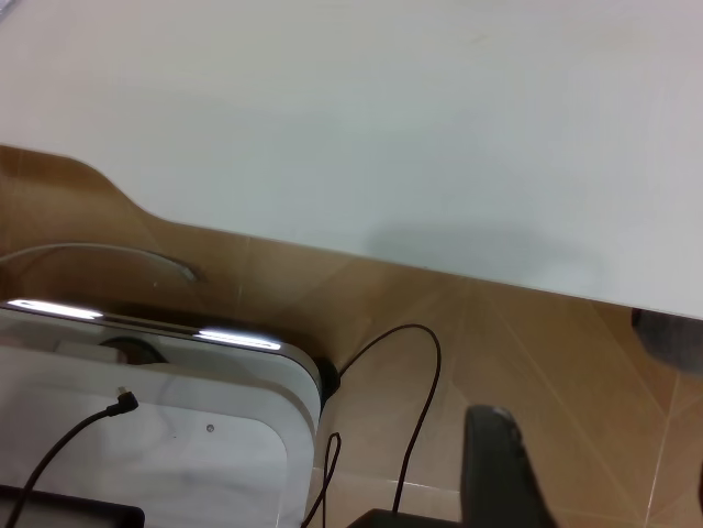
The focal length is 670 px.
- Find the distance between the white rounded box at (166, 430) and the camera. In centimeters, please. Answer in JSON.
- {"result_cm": 80.6}
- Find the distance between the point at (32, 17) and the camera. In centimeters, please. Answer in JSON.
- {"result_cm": 38.4}
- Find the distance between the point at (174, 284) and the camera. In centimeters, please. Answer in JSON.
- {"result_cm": 130.8}
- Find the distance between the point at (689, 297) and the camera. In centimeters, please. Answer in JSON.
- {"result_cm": 40.7}
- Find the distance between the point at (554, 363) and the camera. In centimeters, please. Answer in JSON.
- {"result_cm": 132.9}
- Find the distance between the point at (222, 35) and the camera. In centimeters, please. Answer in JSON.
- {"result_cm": 38.6}
